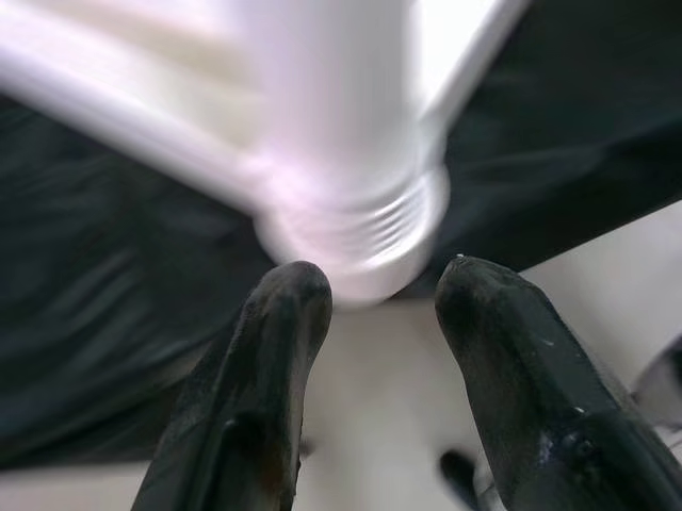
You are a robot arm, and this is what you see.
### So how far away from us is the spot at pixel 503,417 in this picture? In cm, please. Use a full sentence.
Seen from the camera, the spot at pixel 503,417 lies at a depth of 6.9 cm.

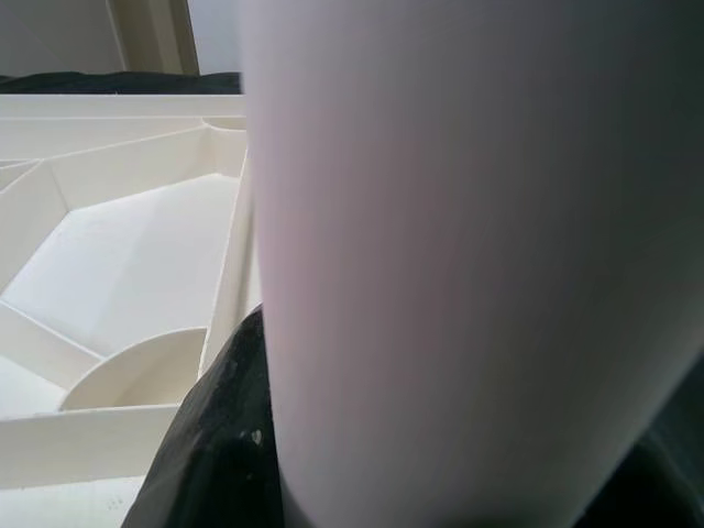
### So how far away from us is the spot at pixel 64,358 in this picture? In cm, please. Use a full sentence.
Seen from the camera, the spot at pixel 64,358 lies at a depth of 13.8 cm.

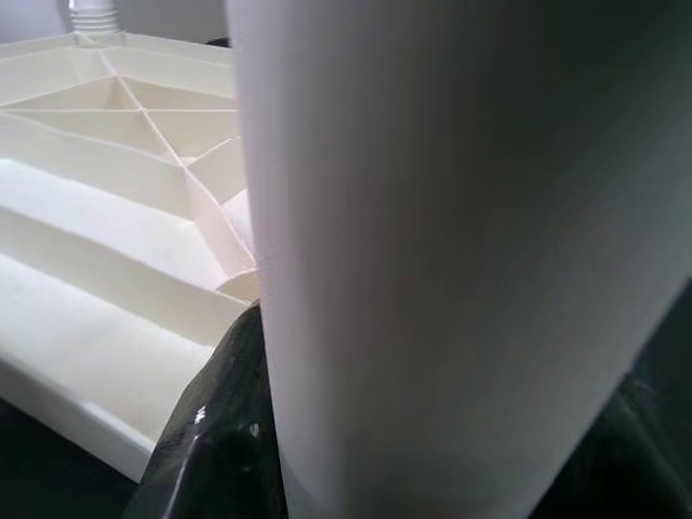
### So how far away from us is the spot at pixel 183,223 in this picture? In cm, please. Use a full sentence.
Seen from the camera, the spot at pixel 183,223 lies at a depth of 19.8 cm.

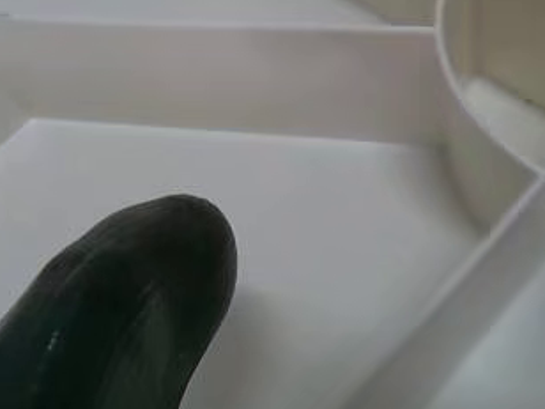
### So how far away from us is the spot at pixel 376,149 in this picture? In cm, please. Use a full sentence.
Seen from the camera, the spot at pixel 376,149 lies at a depth of 13.4 cm.

